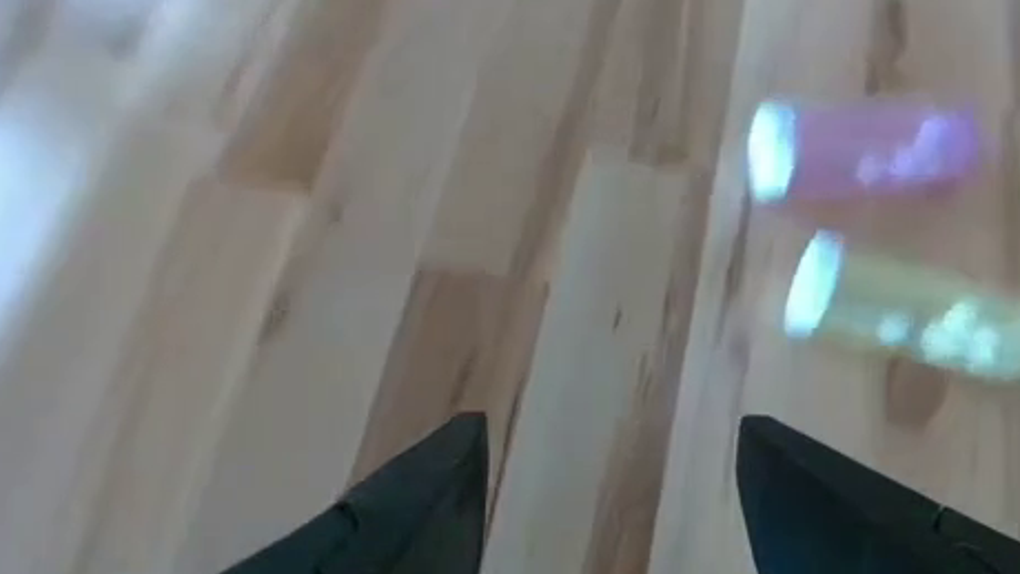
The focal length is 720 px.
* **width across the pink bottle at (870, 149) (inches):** 1.1
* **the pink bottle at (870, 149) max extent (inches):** 2.7
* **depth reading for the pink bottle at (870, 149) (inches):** 8.5
